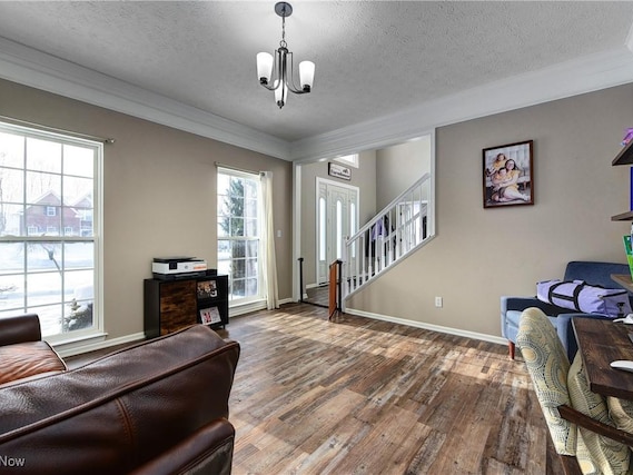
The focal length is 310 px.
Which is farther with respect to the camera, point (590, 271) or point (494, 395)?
point (590, 271)

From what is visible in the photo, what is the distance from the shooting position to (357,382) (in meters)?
2.43

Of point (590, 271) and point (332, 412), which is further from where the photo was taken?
point (590, 271)

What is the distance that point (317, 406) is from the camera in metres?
2.08

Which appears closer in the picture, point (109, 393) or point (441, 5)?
point (109, 393)

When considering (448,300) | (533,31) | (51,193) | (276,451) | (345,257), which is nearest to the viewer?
(276,451)

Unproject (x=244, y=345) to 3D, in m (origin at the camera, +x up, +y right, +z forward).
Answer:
(-1.14, -0.76, 3.25)

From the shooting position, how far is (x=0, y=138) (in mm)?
2660

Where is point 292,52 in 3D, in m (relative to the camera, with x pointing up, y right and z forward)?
(1.62, -0.21, 2.68)

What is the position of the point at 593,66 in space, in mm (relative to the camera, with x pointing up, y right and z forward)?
(1545, 2499, 2736)

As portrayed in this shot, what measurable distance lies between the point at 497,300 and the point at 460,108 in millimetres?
2192

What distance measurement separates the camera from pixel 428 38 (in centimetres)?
248

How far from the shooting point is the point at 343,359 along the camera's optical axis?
2.86m

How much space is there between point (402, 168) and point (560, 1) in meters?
5.67

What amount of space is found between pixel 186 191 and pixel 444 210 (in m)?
3.19

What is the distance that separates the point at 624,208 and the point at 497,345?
169cm

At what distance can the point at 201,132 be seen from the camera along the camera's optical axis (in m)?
4.03

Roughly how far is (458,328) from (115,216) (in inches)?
158

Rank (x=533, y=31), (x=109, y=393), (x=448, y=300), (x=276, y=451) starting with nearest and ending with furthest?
1. (x=109, y=393)
2. (x=276, y=451)
3. (x=533, y=31)
4. (x=448, y=300)

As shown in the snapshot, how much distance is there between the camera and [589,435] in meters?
0.98

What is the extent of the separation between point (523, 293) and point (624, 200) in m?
1.17

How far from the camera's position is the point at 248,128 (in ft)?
14.9

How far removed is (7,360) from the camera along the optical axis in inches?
62.8
